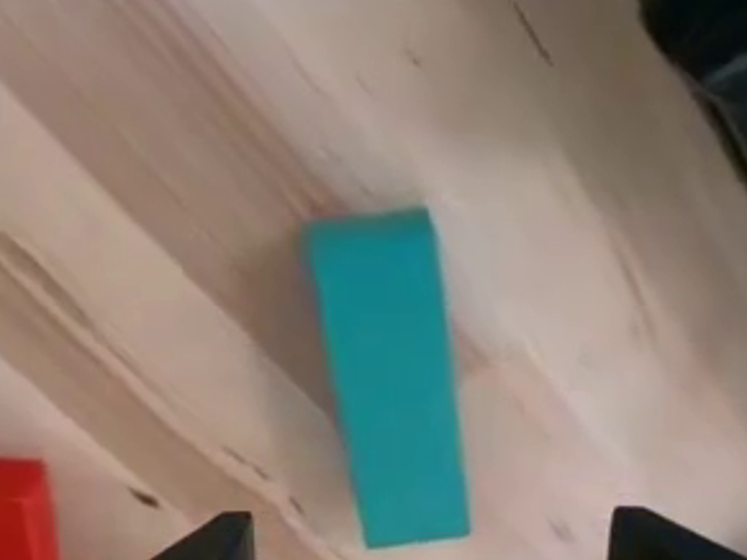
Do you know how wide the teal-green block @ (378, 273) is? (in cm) approximately 2.3 centimetres
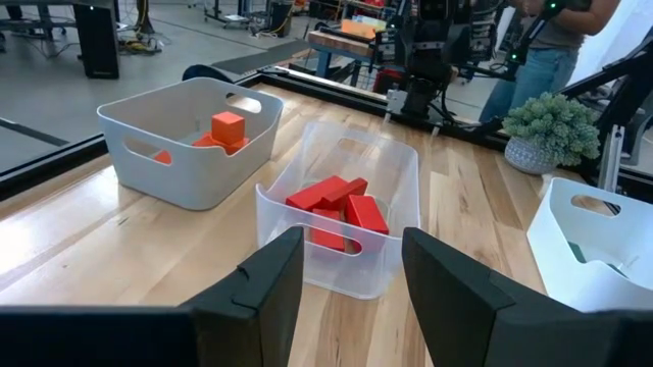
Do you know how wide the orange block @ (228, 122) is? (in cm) approximately 3.9 centimetres
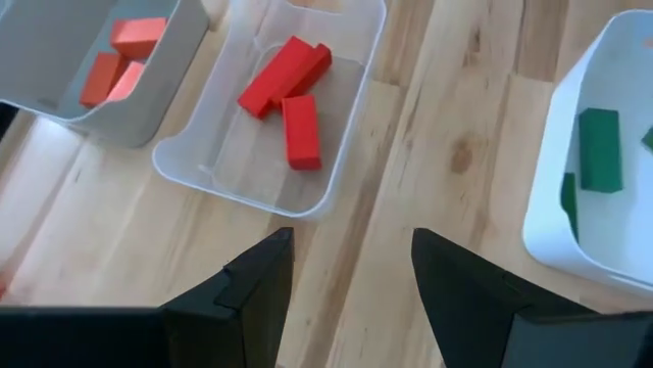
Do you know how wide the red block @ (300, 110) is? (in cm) approximately 2.8 centimetres
